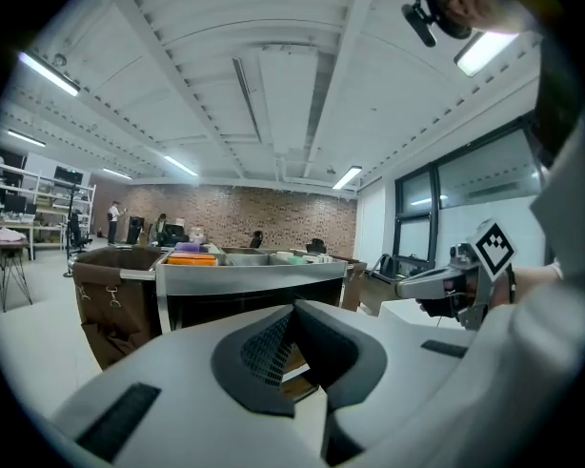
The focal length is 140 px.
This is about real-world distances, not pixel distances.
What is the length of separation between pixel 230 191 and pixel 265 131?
7.446 ft

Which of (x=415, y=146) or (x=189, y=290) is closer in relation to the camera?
(x=189, y=290)

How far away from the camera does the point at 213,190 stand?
3766 mm

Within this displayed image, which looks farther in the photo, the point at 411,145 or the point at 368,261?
the point at 368,261

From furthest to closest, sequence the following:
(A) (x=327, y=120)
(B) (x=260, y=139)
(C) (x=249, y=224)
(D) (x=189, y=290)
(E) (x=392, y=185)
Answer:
(C) (x=249, y=224) > (E) (x=392, y=185) > (B) (x=260, y=139) > (A) (x=327, y=120) > (D) (x=189, y=290)

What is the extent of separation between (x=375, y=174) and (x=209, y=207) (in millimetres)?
4439

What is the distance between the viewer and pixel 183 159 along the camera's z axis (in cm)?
300.6

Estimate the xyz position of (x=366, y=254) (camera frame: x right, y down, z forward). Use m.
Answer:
(1.836, 0.499, 3.337)

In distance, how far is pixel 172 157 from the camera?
7.267 feet

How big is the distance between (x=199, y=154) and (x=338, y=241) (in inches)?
169.49

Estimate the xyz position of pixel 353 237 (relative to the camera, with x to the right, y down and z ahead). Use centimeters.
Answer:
(178.7, 11.3, 406.6)

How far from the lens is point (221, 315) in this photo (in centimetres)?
60.1

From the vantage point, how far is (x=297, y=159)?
2.895 meters

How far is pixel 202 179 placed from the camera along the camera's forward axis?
3.638 metres

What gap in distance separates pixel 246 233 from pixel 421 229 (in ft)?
13.155

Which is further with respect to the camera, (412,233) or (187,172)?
(187,172)

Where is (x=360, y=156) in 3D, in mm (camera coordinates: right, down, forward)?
(1383, -1571, 2561)

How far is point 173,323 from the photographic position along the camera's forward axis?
38.3cm

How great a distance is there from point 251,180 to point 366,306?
12.861 ft

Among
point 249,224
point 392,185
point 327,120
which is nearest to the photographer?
point 327,120

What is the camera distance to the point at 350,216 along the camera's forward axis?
4056 millimetres

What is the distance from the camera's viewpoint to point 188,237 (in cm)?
204.4

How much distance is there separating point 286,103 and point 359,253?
3658 mm
